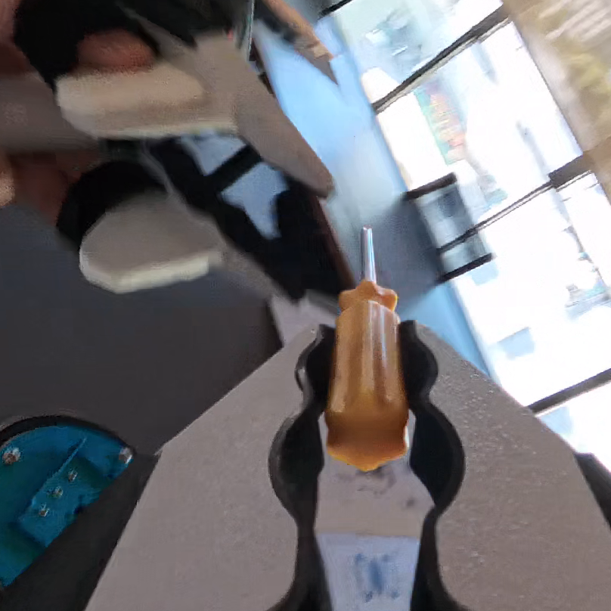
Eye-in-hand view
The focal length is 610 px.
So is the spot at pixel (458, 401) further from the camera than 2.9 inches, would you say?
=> Yes.
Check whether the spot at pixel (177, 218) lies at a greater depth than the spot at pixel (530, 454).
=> Yes.
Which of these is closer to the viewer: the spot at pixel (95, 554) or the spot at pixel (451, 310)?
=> The spot at pixel (95, 554).
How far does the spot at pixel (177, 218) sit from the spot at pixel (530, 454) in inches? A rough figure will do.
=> 7 inches.
